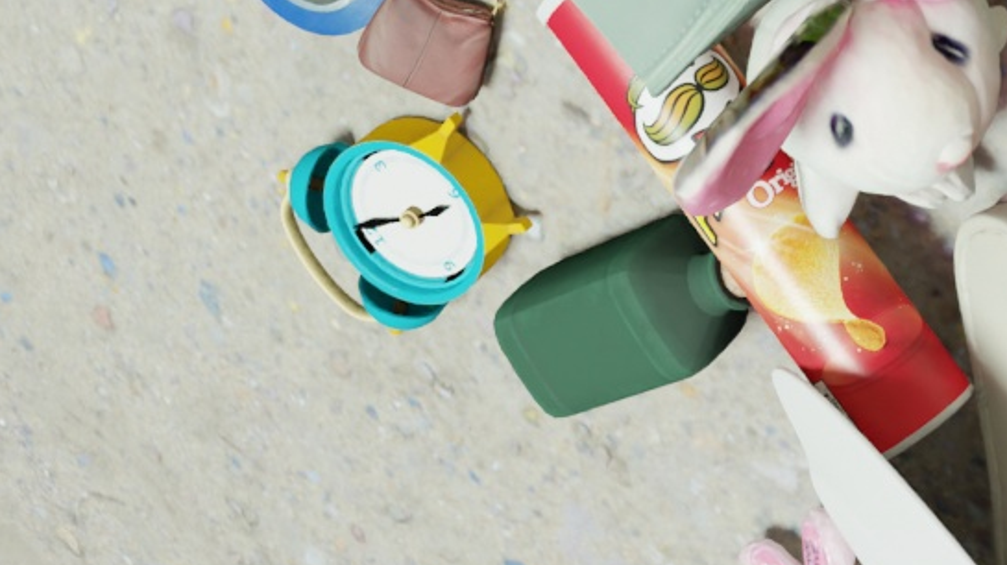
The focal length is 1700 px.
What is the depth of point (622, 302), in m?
0.692
